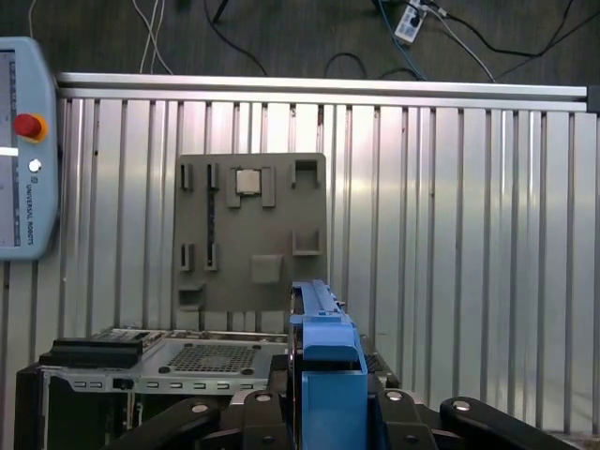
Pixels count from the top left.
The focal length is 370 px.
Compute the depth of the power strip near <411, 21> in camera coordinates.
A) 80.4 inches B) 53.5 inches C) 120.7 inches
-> B) 53.5 inches
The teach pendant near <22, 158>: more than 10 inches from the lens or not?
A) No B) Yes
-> B) Yes
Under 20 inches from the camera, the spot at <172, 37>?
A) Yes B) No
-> B) No
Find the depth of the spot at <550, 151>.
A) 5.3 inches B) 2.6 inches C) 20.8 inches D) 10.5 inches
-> C) 20.8 inches
